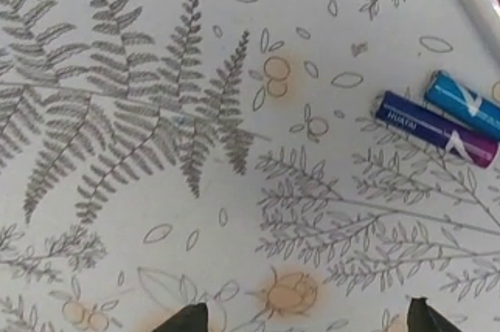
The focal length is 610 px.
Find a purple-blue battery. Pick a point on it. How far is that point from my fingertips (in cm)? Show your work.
Where the fingertips would meet: pixel (307, 318), depth ≈ 14.9 cm
Purple-blue battery: pixel (399, 112), depth ≈ 20.3 cm
Ahead = object depth - fingertip depth = 20.3 - 14.9 = 5.4 cm
Right of the fingertips ≈ 3.0 cm
Down from the fingertips ≈ -6.1 cm
Total distance = sqrt(ahead^2 + right^2 + down^2) = sqrt(5.4^2 + 3.0^2 + (-6.1)^2) = 8.7 cm
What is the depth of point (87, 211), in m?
0.23
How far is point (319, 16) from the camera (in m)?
0.20
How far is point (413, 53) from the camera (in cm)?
20.6
